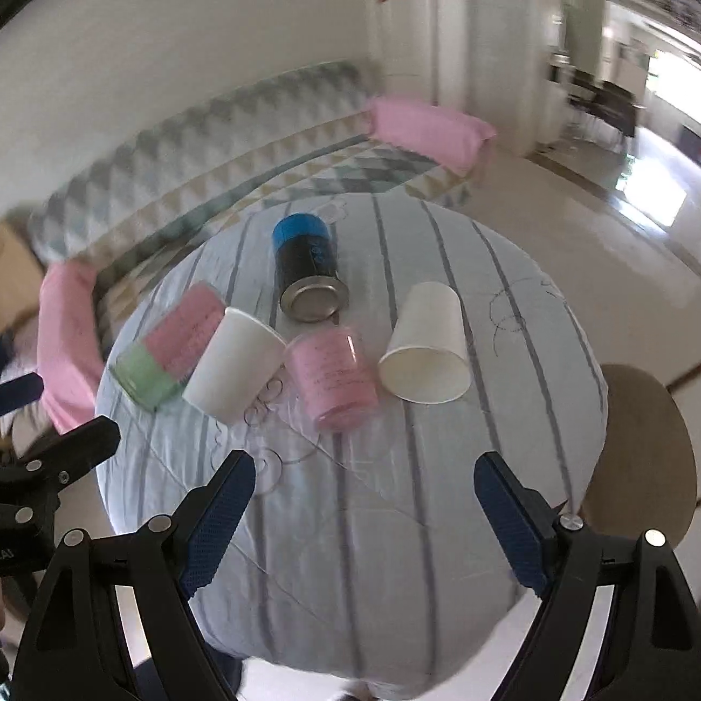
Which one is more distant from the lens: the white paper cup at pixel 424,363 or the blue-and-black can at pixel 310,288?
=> blue-and-black can
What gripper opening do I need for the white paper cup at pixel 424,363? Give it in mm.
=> 58
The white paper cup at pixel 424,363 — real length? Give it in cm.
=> 10.0
